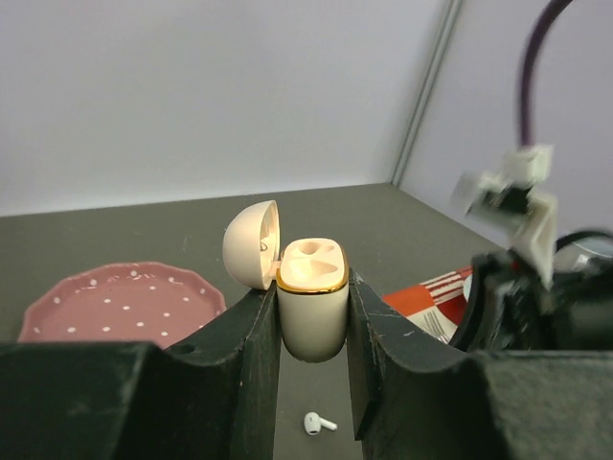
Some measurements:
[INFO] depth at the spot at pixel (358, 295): 4 in
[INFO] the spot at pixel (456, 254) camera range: 29 in
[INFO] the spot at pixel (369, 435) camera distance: 3 in
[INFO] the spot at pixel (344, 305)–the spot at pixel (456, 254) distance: 27 in
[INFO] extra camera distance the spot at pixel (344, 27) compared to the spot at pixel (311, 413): 16 in
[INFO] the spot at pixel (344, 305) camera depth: 4 in
